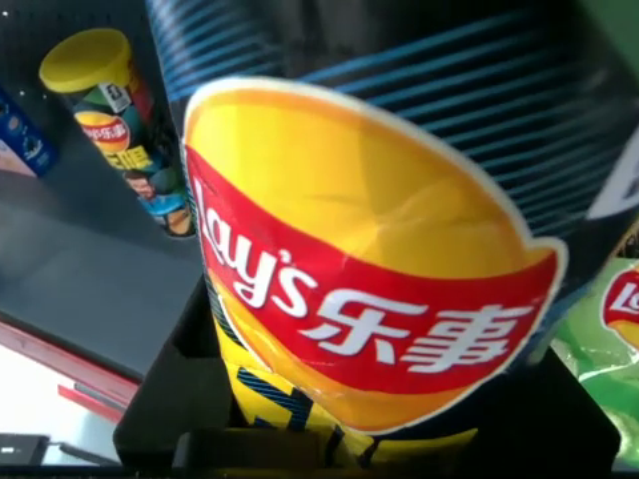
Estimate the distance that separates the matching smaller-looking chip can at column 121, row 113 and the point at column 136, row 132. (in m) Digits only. 0.019
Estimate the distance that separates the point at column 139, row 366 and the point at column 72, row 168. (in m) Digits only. 0.297
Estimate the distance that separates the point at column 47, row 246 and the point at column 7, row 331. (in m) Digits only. 0.099
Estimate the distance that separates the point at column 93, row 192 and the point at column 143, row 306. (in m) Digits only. 0.181
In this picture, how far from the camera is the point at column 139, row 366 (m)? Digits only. 0.386
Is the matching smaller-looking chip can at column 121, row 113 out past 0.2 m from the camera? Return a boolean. True
